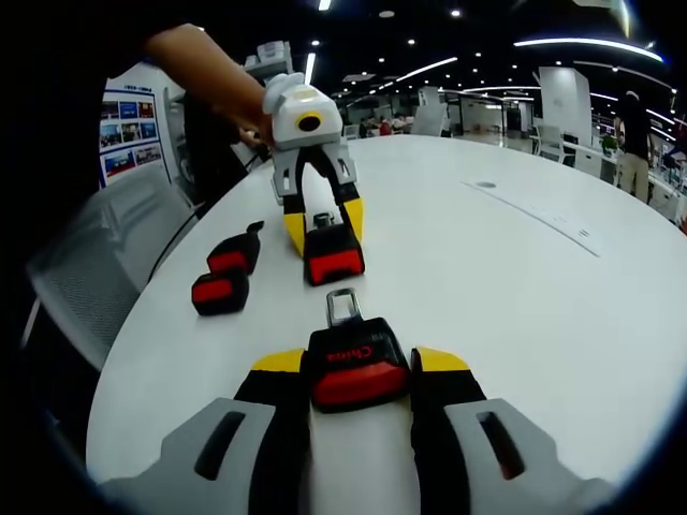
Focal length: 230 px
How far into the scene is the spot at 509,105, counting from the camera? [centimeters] It's 384.3 cm away.
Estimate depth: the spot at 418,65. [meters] 4.110 m.
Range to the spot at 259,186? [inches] Somewhere near 26.1 in.
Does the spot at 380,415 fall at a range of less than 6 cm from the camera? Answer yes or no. no
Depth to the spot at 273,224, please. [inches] I'd estimate 13.6 in.
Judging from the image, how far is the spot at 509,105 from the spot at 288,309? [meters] Somewhere around 6.730 m.
